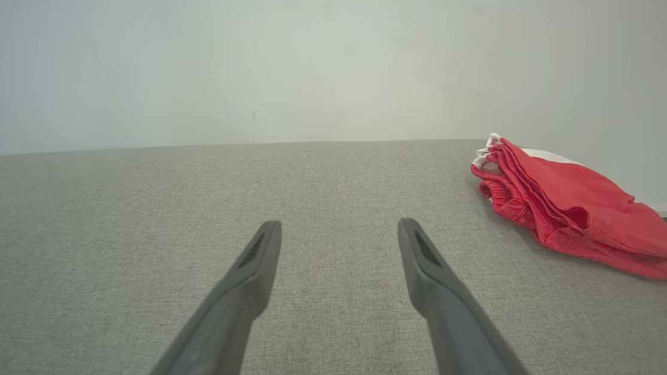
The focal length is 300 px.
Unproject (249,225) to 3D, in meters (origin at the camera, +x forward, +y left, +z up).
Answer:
(0.270, 0.076, -0.035)

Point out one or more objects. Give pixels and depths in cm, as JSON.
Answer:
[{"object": "folded red garment", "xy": [577, 203], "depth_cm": 22.2}]

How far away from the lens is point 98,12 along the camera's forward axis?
54.2 centimetres

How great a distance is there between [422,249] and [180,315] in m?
0.180

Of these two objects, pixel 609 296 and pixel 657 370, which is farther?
pixel 609 296

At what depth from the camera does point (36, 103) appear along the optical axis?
60.9 cm

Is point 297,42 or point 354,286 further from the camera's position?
point 297,42

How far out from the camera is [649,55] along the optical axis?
55.6 cm

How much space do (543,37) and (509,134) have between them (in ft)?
0.613

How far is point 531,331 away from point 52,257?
14.75 inches

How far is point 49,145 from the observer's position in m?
0.648

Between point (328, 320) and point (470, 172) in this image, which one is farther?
point (470, 172)

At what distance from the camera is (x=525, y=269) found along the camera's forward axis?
0.222 metres

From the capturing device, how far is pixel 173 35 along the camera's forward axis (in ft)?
1.835

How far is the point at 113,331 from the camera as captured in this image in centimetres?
18.6

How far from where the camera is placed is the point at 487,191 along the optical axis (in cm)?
30.3

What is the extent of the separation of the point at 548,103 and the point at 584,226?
52.5 cm

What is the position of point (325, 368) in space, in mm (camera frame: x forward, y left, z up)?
(165, 5, -109)
